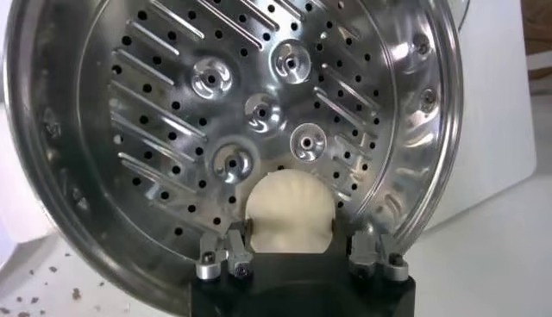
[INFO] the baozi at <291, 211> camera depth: 23.0 centimetres
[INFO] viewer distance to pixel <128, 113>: 21.4 centimetres
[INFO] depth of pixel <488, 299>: 45.8 centimetres
